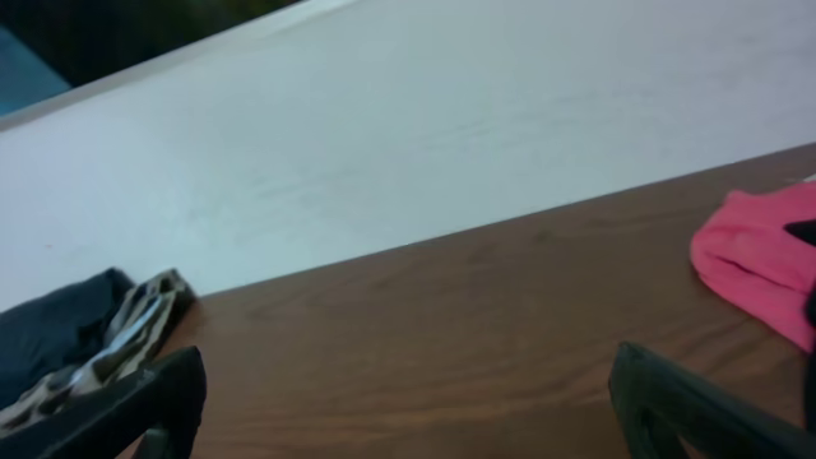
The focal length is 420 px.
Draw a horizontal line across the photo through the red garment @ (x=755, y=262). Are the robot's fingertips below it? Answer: yes
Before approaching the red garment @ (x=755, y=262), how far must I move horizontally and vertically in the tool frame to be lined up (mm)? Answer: 321 millimetres right, 113 millimetres down
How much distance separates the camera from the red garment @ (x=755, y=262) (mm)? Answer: 376 millimetres
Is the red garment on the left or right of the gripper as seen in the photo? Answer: right
